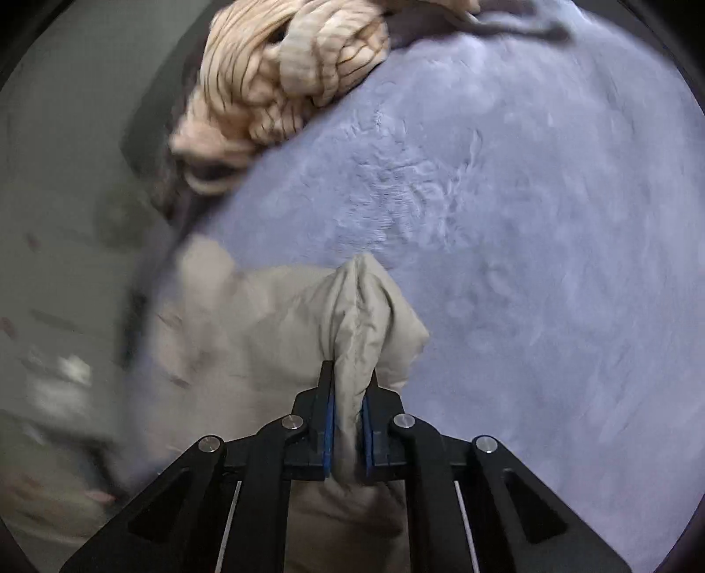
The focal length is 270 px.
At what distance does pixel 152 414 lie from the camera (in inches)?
11.62

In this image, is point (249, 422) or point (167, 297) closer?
point (249, 422)

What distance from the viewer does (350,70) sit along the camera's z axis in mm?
231

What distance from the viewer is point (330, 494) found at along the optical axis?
10.1 centimetres

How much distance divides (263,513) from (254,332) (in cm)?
13.0

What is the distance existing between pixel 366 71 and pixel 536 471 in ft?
1.258

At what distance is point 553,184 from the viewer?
3.95 inches

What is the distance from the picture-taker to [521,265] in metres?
0.109

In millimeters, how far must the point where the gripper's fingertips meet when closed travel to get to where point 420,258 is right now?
75

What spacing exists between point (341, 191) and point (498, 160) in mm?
122

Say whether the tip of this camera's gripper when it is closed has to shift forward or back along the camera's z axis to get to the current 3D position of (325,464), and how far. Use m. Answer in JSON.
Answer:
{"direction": "back", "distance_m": 0.064}

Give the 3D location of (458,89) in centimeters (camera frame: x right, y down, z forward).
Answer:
(8.8, -16.4, 15.1)

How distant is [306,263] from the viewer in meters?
0.209

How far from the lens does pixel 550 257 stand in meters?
0.099

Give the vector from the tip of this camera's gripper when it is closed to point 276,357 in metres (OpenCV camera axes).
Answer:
(-0.039, -0.005, 0.015)

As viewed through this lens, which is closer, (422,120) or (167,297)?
(422,120)

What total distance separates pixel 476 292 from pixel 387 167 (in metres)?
0.114

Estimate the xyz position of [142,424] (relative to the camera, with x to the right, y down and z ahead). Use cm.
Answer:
(-33.9, 20.8, 32.5)

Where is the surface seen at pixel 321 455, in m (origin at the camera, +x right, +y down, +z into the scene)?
(-0.007, 0.043, 0.067)

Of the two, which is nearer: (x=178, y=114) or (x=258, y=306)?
(x=258, y=306)

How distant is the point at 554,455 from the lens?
0.077 m

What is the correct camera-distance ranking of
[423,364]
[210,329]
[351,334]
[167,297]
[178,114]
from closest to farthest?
[351,334], [423,364], [210,329], [178,114], [167,297]

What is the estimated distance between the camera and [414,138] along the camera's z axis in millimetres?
168

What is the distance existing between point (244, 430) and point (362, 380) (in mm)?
97

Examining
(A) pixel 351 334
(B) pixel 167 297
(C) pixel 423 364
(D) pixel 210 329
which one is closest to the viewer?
(A) pixel 351 334

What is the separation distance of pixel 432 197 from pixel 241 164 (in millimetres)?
378

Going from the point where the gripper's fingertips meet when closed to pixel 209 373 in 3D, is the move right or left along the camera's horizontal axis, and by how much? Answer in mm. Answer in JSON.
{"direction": "left", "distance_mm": 105}
